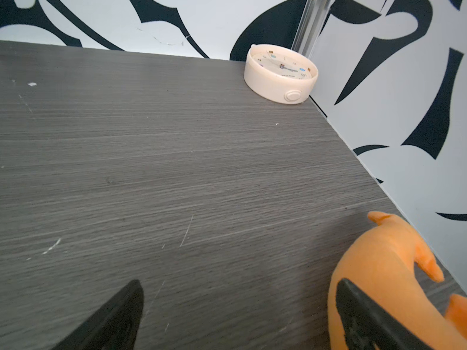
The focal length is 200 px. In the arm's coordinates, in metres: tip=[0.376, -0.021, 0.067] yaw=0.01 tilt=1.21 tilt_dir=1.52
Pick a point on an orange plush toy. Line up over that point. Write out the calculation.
Orange plush toy: pixel (376, 263)
Going straight down, the gripper lands at: (232, 308)
Error right in the image ~ 0.082 m
Error up in the image ~ 0.014 m
Image right, in the arm's axes = (cos(yaw), sin(yaw)) = (cos(0.01), sin(0.01)) = (1.000, 0.010)
Image up, in the arm's axes = (-sin(yaw), cos(yaw)) = (-0.010, 1.000)
Move = error right * image right + error up * image up = 0.082 * (1.000, 0.010) + 0.014 * (-0.010, 1.000) = (0.082, 0.015) m
Goal = tip + move = (0.376, -0.021) + (0.082, 0.015) = (0.458, -0.006) m
Length of the move = sqrt(0.082**2 + 0.015**2) = 0.083 m
Lined up before moving (within 0.02 m)? 0.083 >= 0.02, so no
